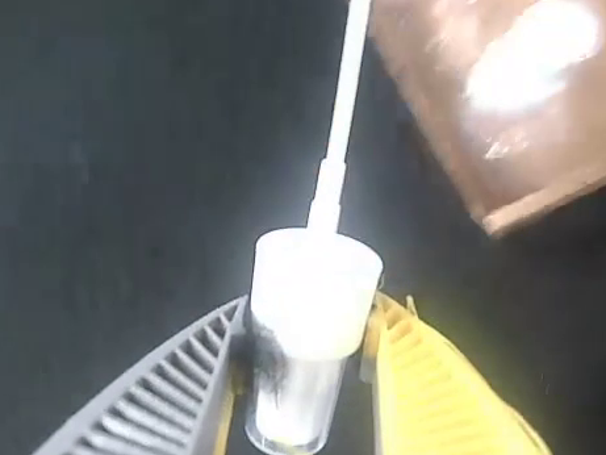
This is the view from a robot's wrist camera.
**Question:** How far away does pixel x=372, y=33 sit from the point where this was shot? [metres] Just the number.
**Answer:** 0.322

**Question:** what depth is pixel x=5, y=45 at
[metres] Just the number.
**Answer:** 0.434

**Question:** Which of pixel x=170, y=178 and pixel x=567, y=230 is at the front, depth-wise?
**Answer:** pixel x=567, y=230

**Question:** How far does the camera sit from pixel x=137, y=83? [metres] Just the number.
**Answer:** 0.383

**Question:** Of pixel x=280, y=368 and pixel x=350, y=142, which lies nearer to the camera?
**Answer:** pixel x=280, y=368

**Question:** Pixel x=567, y=230 to pixel x=137, y=83, how far? [metres] Just the number.
**Answer:** 0.269

